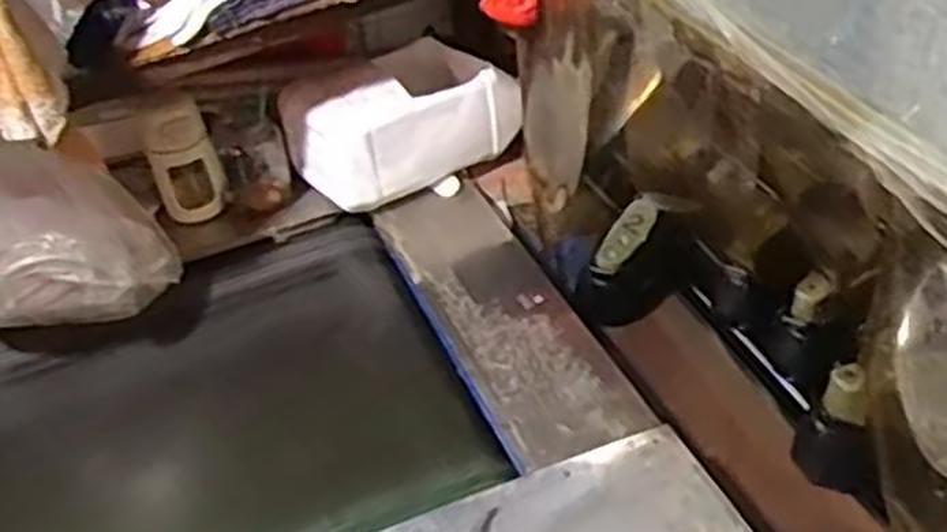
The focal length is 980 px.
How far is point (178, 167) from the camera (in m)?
1.105
